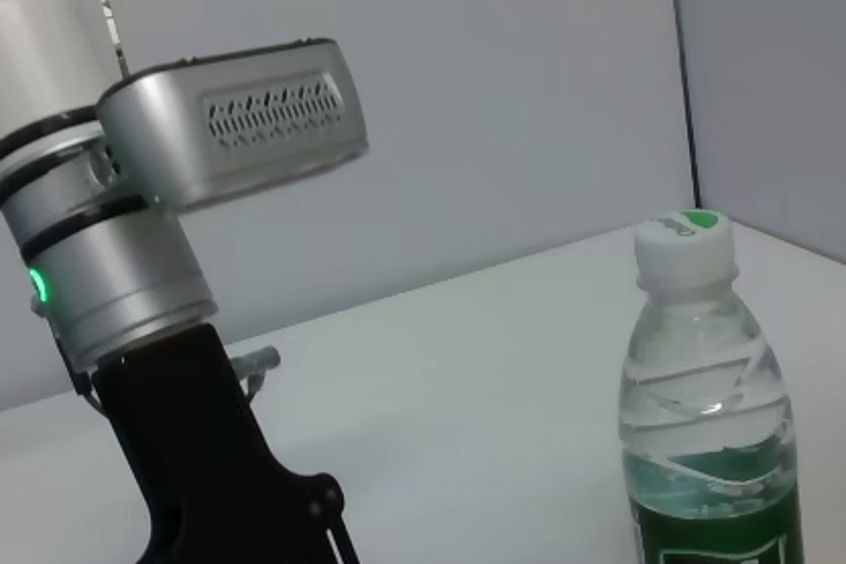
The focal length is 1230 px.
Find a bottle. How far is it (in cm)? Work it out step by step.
Position in the image: (708, 436)
Edge pixels: (626, 466), (794, 448)
Apparent span = √((794 − 626)² + (466 − 448)²) = 169 px
True span ≈ 5.7 cm
Distance from the camera = focal length × true span ÷ apparent span = 1230 × 5.7 ÷ 169 = 41.5 cm
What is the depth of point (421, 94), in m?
0.888
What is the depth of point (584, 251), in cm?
93.0
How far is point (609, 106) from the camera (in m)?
0.929
